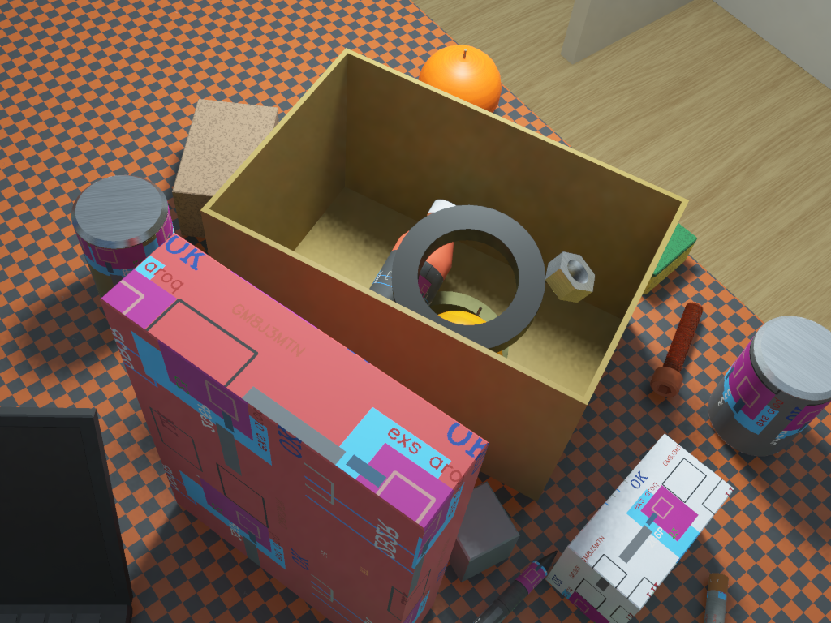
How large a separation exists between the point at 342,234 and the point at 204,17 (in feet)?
1.093

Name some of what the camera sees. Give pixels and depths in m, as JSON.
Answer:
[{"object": "bolt", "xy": [677, 353], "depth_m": 0.800}, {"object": "block", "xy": [482, 534], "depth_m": 0.663}]

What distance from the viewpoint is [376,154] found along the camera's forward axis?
0.832m

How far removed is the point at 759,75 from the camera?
216.3cm

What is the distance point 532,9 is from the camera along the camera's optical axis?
7.310ft

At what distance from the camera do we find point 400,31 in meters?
1.022

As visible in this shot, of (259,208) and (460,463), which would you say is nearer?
(460,463)

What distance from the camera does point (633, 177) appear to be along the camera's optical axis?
2.307ft

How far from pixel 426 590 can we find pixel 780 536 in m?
0.323

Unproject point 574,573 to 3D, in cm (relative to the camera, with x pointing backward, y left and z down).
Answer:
(-65.6, -11.3, 18.6)

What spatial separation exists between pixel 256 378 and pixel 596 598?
33.6cm

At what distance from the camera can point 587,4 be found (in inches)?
78.42

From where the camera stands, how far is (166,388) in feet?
1.679

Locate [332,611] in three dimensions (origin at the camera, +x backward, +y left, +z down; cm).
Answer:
(-64.8, 5.8, 21.0)

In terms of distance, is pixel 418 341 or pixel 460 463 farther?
pixel 418 341

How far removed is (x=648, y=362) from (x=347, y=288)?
0.317 meters

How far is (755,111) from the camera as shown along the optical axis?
2.097 m

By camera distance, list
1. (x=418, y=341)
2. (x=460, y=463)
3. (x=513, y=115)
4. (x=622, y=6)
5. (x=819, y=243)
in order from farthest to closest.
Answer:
(x=622, y=6) > (x=819, y=243) > (x=513, y=115) > (x=418, y=341) > (x=460, y=463)
